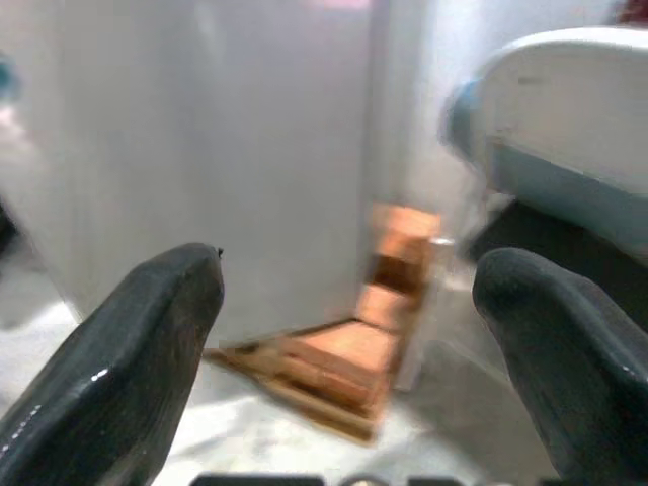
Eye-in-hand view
**Question:** Range to the point at [178, 256]? Measure in millimeters. Roughly is fine.
**Answer:** 83

**Question:** please estimate depth for the point at [524, 68]
Measure in millimeters. Roughly is fine.
**Answer:** 373

**Question:** I need to know: is the point at [510, 77] nearer the camera than the point at [306, 324] is?
**Answer:** Yep

**Question:** How much distance separates the camera from the point at [301, 357]? Measure in millimeters. Roughly is fine.
**Answer:** 864

